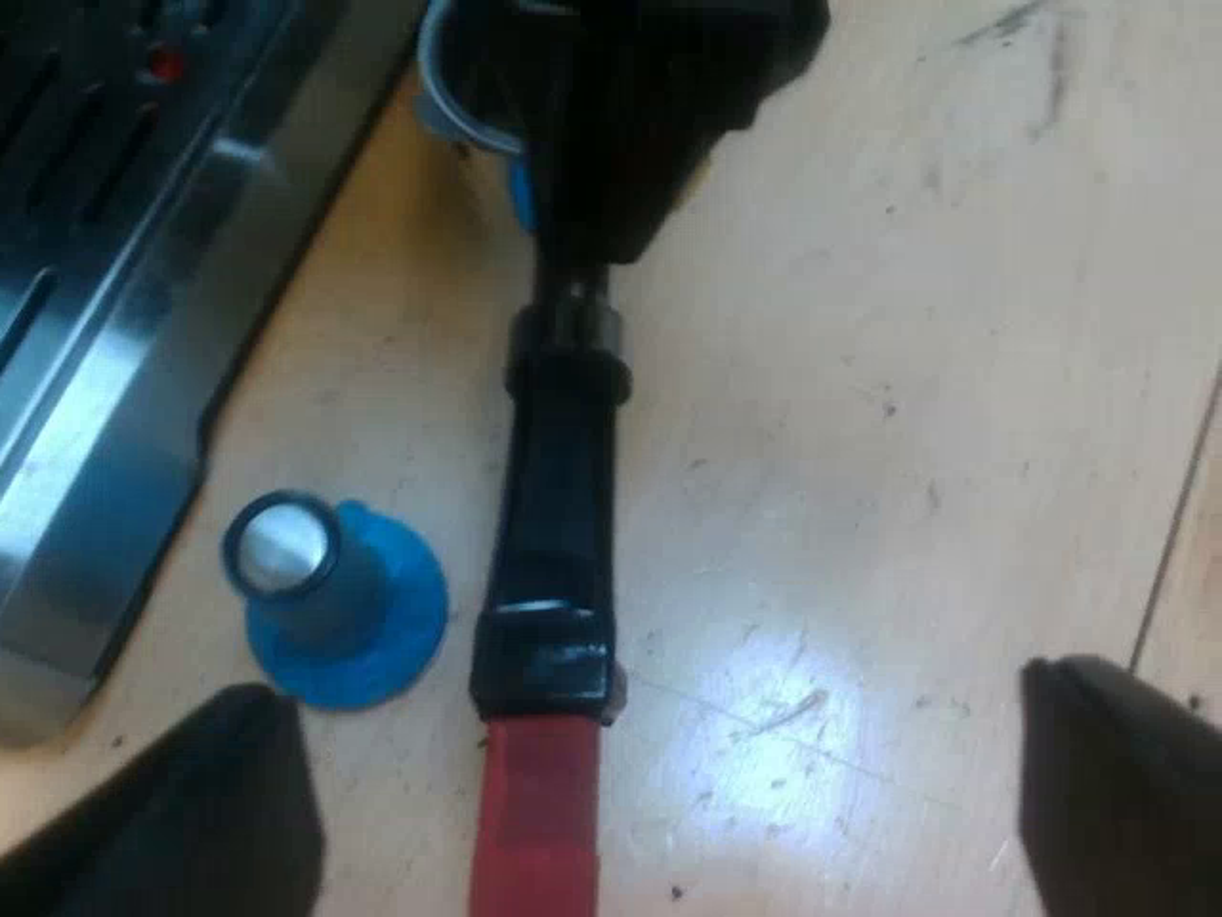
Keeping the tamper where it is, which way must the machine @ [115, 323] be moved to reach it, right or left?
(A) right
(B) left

A

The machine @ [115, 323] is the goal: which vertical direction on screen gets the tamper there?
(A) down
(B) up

B

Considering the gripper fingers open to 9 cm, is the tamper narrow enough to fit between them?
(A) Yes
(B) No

A

